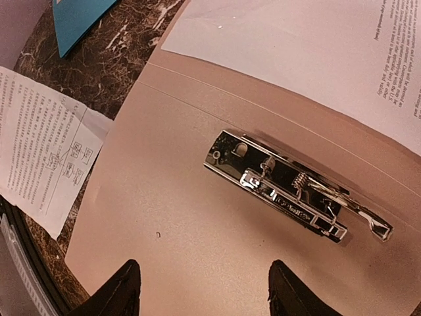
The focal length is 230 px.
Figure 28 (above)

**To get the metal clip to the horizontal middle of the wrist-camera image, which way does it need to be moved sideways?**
left

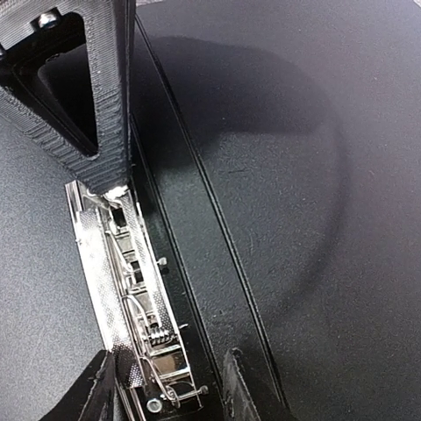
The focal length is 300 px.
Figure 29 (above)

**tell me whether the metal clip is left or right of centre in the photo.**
left

